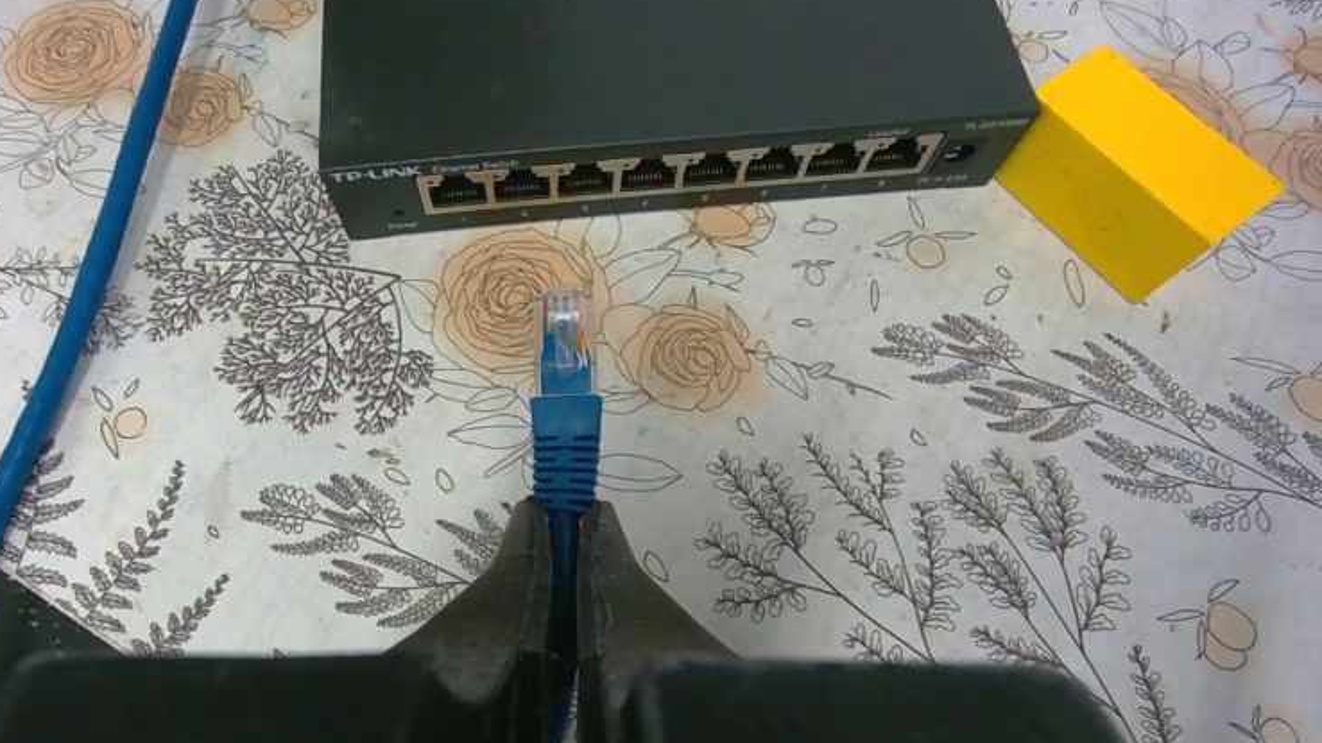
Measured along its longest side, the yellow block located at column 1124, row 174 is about 4.9 cm.
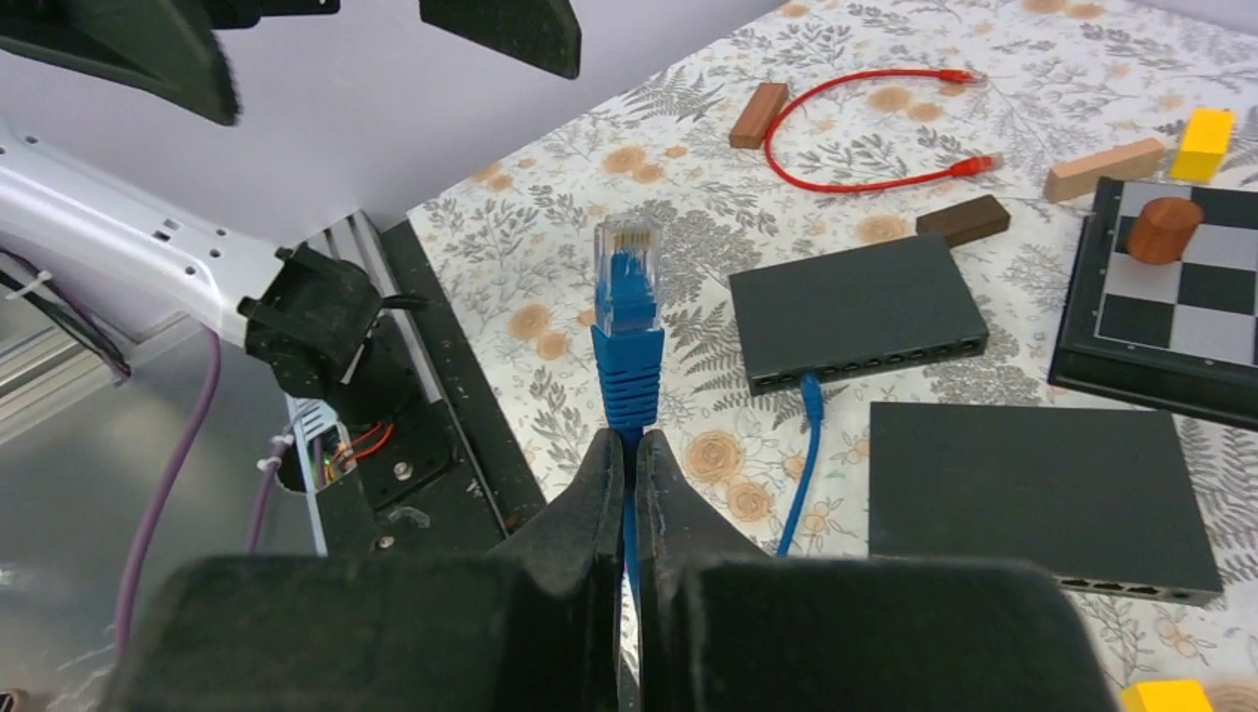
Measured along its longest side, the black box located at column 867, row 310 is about 15.5 cm.
